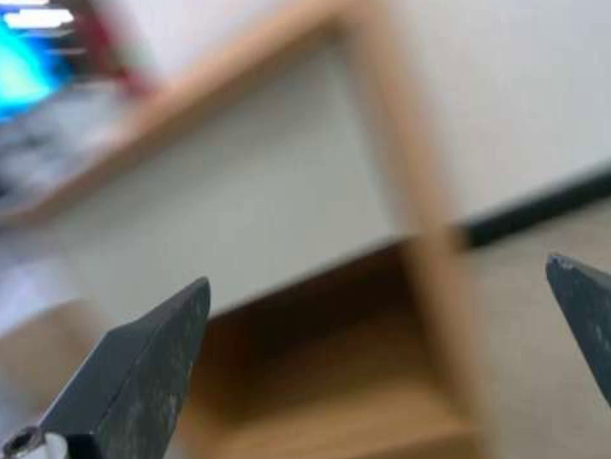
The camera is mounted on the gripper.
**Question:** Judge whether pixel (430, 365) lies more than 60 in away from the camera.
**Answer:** No

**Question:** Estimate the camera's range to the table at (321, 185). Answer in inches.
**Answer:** 15.9 in, roughly.

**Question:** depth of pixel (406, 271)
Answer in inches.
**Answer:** Roughly 29.4 in.

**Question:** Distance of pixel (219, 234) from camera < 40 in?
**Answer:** Yes

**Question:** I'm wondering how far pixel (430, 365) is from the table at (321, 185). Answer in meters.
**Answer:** About 0.298 m, straight-line.

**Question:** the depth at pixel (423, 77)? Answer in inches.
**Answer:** 27.0 in from the camera.

